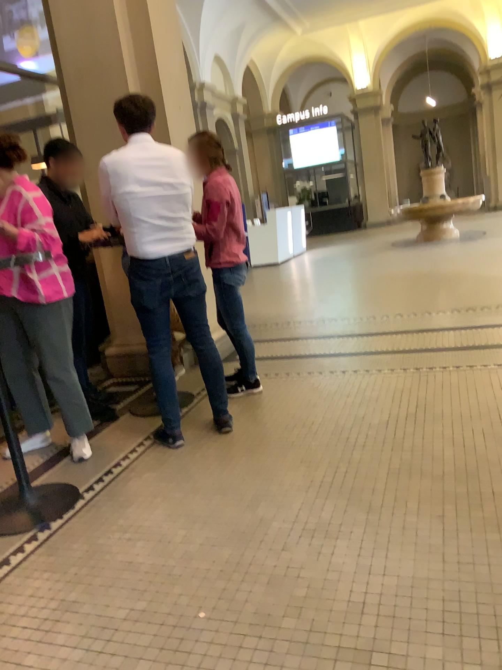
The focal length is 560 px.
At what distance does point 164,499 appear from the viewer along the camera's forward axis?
2.40m

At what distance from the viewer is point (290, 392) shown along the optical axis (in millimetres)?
3516

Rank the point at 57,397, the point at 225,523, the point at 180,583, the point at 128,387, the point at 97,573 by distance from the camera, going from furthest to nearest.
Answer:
the point at 128,387
the point at 57,397
the point at 225,523
the point at 97,573
the point at 180,583

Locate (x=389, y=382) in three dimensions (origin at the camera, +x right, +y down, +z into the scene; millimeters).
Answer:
(850, 303, 3438)

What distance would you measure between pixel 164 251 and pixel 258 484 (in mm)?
1228

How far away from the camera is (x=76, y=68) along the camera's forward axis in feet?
13.5

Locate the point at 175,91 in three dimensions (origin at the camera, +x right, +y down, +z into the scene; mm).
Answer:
(-618, -1941, 4480)

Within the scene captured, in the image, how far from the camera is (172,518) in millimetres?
2238

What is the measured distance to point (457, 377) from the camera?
3363mm

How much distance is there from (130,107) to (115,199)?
45cm

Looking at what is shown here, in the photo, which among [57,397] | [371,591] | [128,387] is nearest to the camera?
[371,591]

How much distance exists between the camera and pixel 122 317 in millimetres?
4609

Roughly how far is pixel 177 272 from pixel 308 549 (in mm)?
1532

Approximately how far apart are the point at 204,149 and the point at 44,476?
1.99m

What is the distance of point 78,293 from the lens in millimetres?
4562

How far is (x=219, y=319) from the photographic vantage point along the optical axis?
11.7ft

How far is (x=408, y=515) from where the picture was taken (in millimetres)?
2014

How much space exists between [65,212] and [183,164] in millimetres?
951

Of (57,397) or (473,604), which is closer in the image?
(473,604)

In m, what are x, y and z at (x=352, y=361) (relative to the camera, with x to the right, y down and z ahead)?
(0.72, 0.20, 3.96)

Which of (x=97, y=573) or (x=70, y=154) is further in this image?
(x=70, y=154)

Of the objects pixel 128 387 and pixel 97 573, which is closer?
pixel 97 573

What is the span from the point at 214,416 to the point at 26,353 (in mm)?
1081
